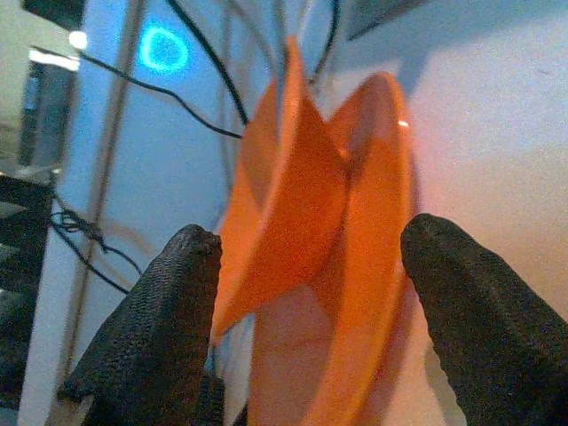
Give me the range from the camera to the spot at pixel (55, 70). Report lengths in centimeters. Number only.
32.3
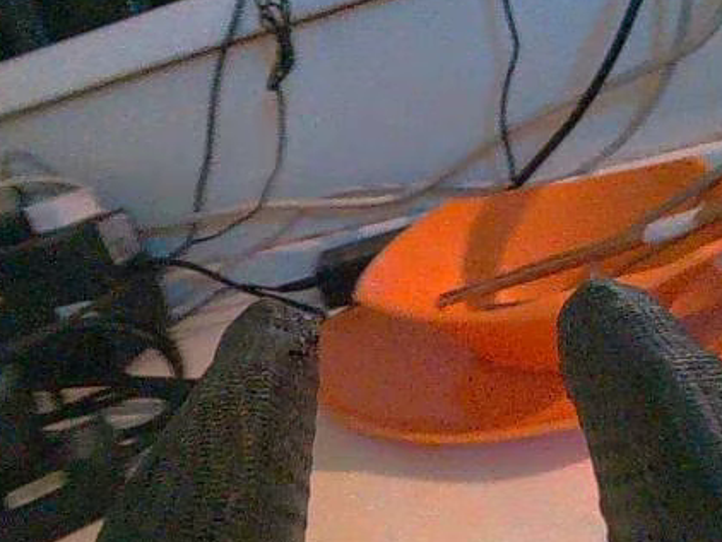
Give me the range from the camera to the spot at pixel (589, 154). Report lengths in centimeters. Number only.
49.1
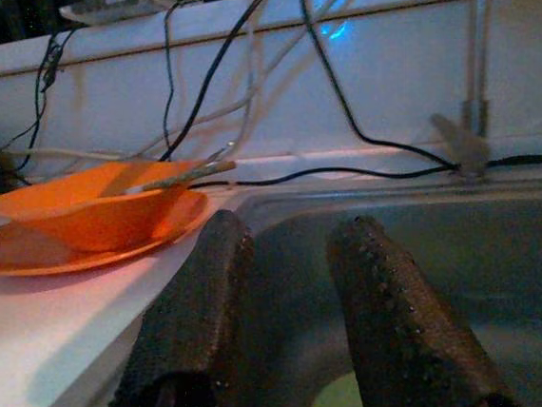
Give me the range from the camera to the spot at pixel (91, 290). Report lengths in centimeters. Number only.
29.0
